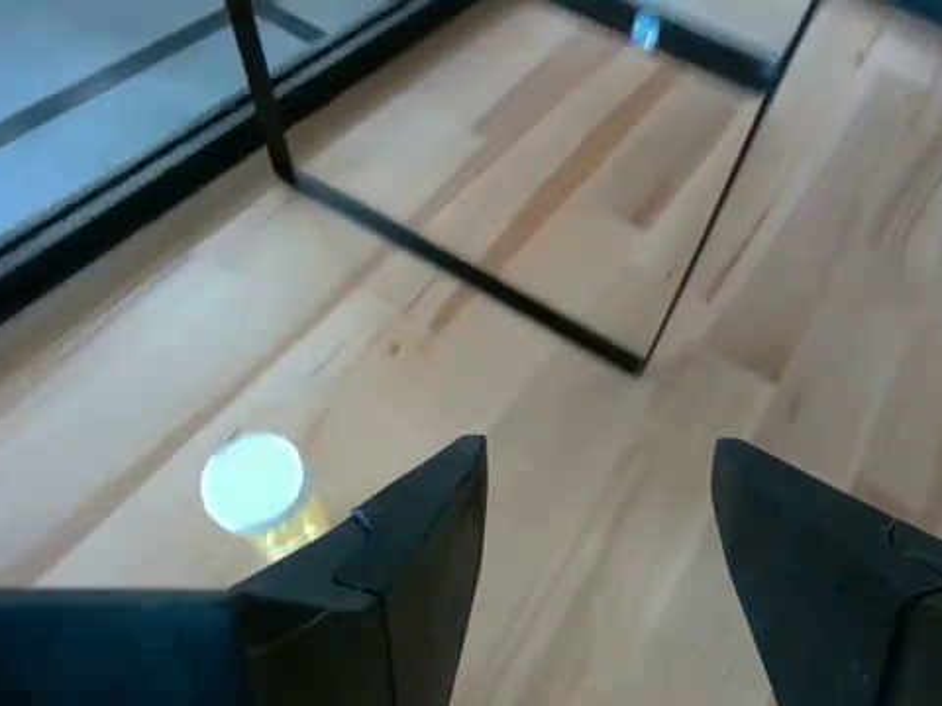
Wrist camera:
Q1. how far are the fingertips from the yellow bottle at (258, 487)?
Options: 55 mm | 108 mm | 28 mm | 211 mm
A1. 108 mm

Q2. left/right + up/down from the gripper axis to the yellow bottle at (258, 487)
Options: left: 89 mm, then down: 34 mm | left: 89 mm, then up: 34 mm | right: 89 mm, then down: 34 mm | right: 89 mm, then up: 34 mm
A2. left: 89 mm, then down: 34 mm

